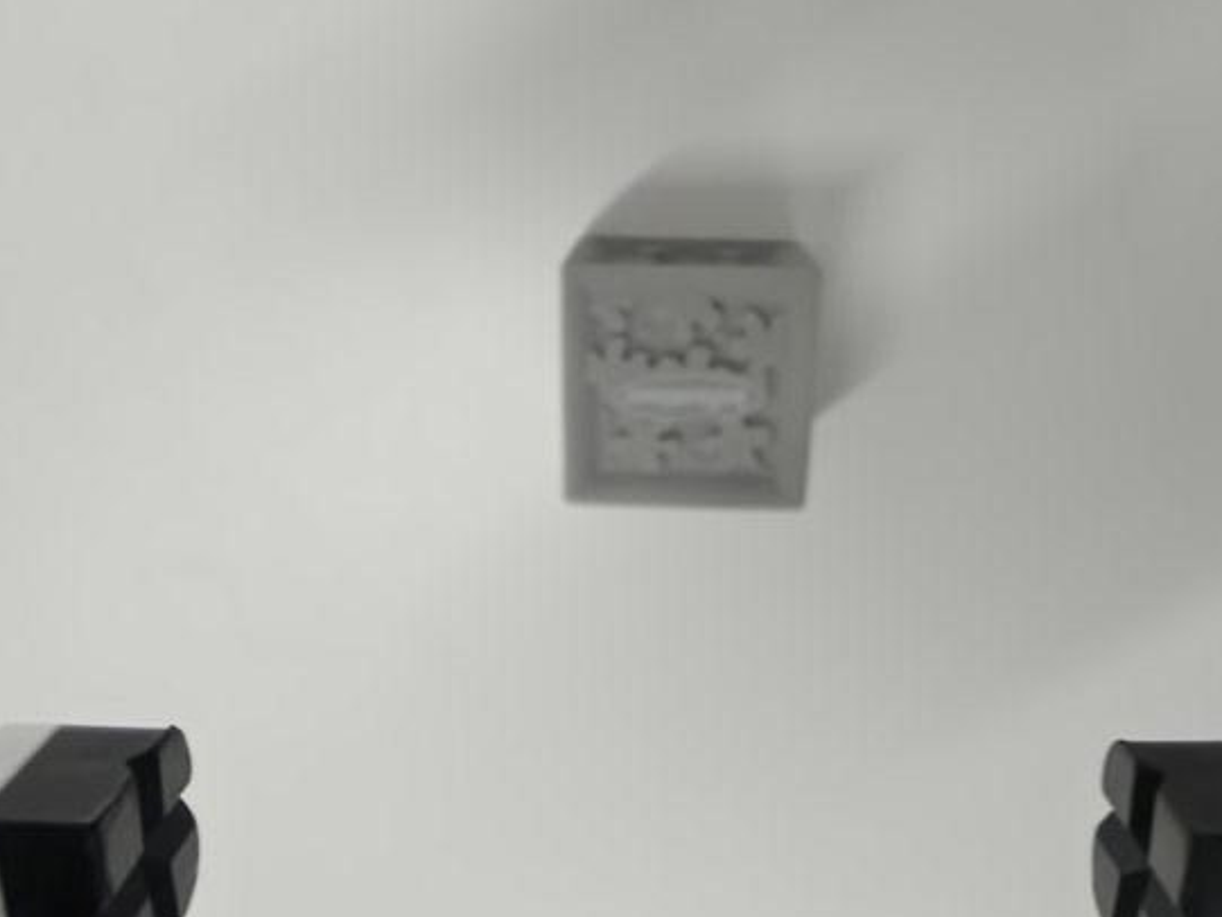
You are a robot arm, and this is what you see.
Let me know whether the grey cube exceeds 10 centimetres in width.
No.
